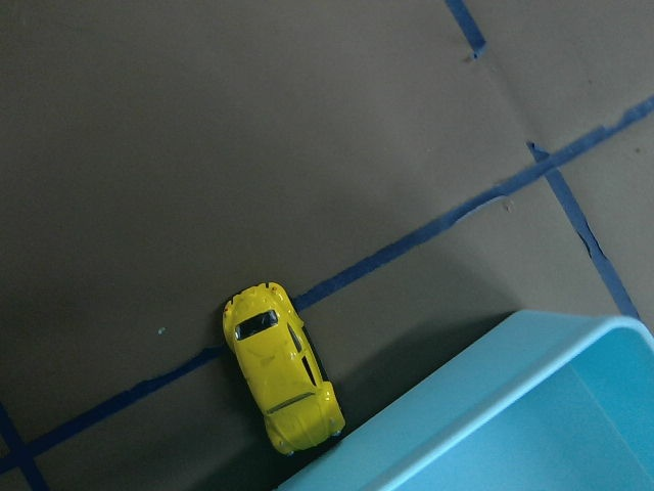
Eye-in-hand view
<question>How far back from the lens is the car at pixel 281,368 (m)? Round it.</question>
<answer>Somewhere near 0.27 metres.</answer>
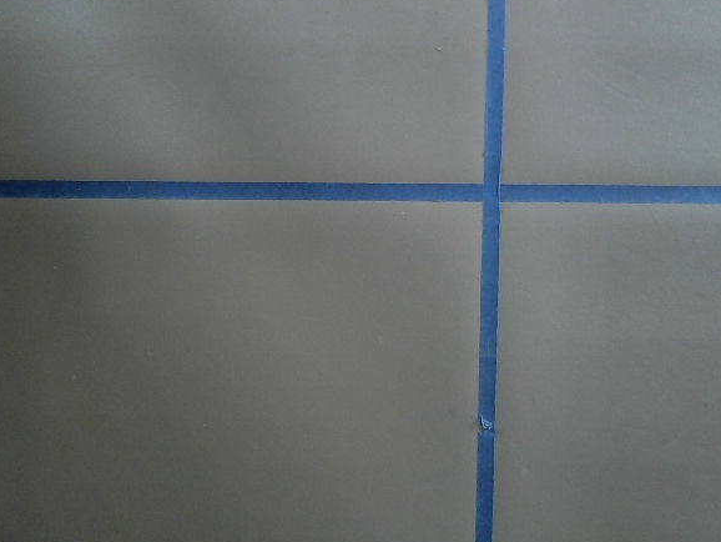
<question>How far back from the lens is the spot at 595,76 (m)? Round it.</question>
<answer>Somewhere near 0.32 metres.</answer>
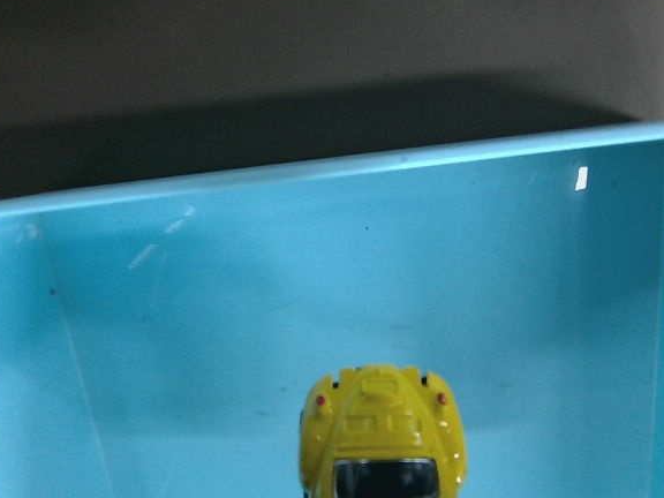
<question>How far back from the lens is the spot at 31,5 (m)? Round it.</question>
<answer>Somewhere near 0.23 metres.</answer>
